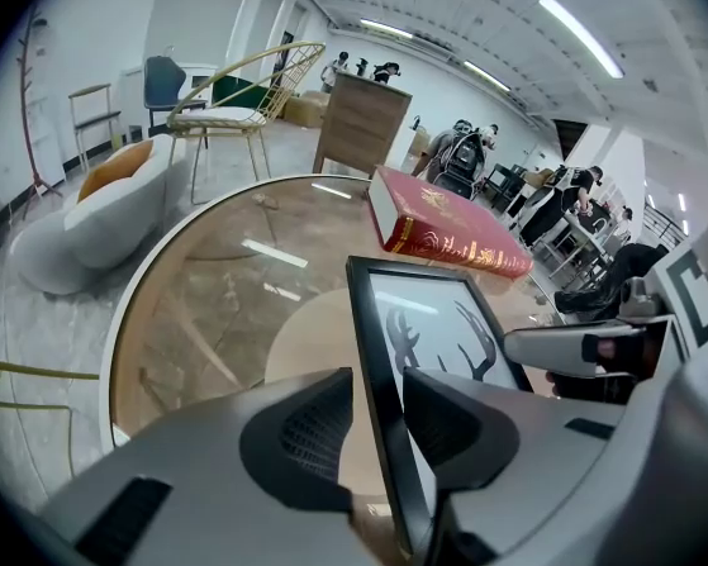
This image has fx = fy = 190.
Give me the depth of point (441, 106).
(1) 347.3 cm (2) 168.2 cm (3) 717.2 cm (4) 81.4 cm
1
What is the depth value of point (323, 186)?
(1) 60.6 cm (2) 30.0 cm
2
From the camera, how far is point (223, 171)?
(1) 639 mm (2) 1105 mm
2
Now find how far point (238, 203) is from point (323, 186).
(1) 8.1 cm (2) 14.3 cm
2
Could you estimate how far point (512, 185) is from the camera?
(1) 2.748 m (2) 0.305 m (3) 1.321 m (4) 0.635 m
1
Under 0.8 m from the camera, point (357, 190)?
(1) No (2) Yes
2
